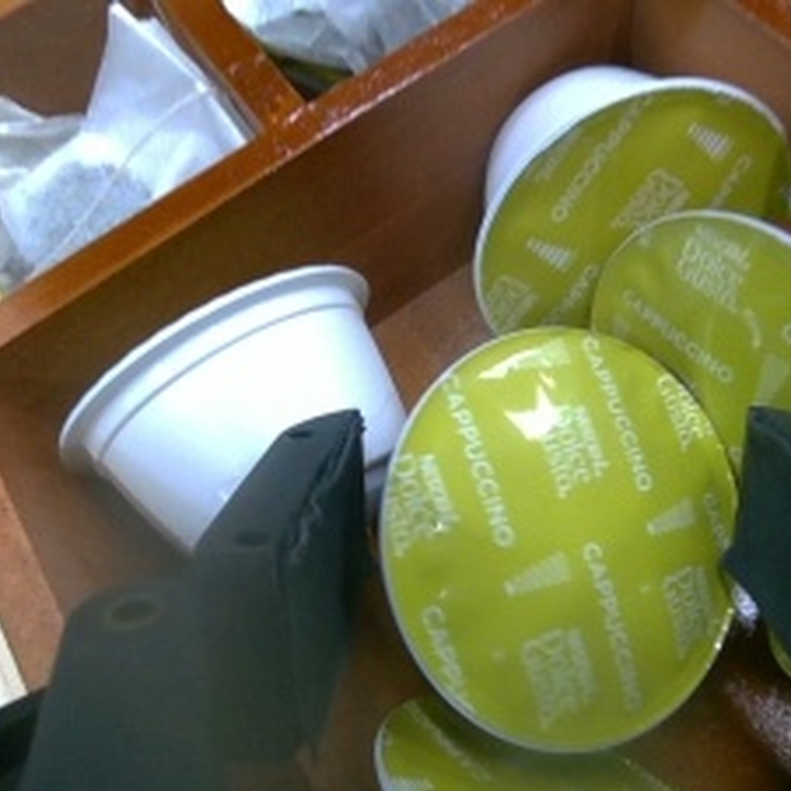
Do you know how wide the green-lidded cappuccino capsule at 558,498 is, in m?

around 0.041 m

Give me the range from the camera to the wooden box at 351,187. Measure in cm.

around 12.1 cm

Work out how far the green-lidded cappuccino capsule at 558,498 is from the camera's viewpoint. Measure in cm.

around 9.6 cm

